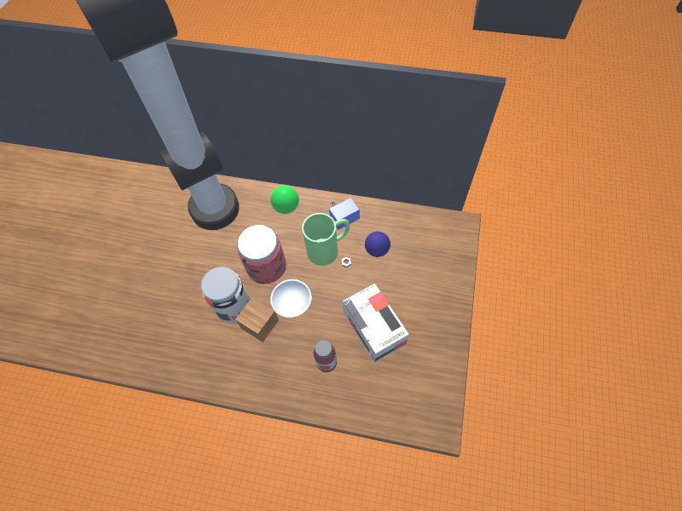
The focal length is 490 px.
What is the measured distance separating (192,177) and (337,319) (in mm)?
412

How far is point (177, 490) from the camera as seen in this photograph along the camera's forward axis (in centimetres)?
169.0

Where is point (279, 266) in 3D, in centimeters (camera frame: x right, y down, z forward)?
(-13.0, 2.2, 103.3)

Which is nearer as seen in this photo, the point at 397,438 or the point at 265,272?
the point at 397,438

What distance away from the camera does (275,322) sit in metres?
1.021

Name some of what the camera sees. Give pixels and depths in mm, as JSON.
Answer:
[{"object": "ball", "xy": [284, 199], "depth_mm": 1100}, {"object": "block", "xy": [344, 212], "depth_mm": 1103}, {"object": "jar", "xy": [261, 254], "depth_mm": 976}, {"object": "bottle", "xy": [325, 356], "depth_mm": 899}]

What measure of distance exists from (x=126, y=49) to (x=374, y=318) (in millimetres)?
611

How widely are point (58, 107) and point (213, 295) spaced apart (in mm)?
1123

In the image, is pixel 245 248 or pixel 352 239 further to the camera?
pixel 352 239

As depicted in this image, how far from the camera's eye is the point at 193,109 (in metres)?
1.482

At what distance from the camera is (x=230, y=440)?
1.759 metres

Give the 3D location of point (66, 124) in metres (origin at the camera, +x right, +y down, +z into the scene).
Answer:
(-0.944, -0.451, 1.690)

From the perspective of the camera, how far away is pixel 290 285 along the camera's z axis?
1.057 metres

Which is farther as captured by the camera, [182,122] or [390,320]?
[390,320]

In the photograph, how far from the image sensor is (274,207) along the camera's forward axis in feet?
3.659

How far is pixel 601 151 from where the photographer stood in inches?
90.41

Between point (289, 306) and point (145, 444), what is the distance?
3.593 ft

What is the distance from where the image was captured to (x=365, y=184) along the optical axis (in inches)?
64.69
